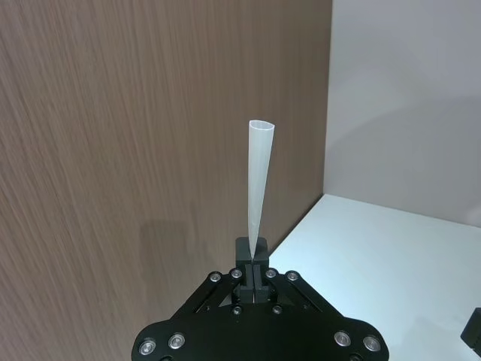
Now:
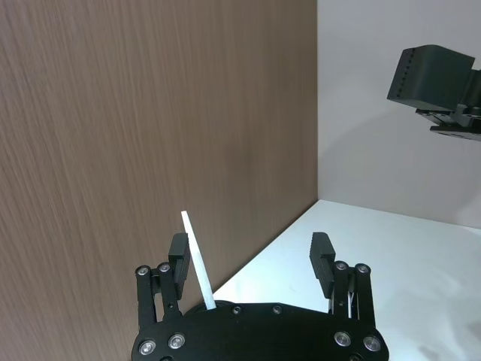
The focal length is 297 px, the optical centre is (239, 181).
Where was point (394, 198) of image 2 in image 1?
[403, 195]
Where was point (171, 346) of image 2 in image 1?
on the gripper
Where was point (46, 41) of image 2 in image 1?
[44, 51]
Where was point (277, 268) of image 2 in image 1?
hidden
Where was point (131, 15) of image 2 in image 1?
[142, 11]
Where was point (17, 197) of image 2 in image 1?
[19, 240]
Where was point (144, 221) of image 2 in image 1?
[158, 243]
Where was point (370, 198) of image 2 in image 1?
[377, 194]
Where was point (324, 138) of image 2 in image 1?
[333, 132]
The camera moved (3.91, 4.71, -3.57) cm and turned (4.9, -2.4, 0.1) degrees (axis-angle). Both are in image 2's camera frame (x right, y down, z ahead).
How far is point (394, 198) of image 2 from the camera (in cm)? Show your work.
Same point in image 1: (403, 195)
Lens distortion: small
With the camera's turn undone = (403, 195) rotated by (-4.9, 2.4, -0.1) degrees = (421, 221)
Parallax in x = 421 − 394 = 27 px
Pixels from centre = 421 − 239 = 182 px
Depth = (focal length × move right − pixels from centre × move ahead) ÷ parallax = (297 × 3.91 − 182 × (-3.57)) ÷ 27 = (1161.27 − (-649.74)) ÷ 27 = 1811.01 ÷ 27 = 67.1 cm
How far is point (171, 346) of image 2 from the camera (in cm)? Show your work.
Same point in image 1: it moves with the camera, so can't triangulate
Depth by eye ≈ 12.1 cm
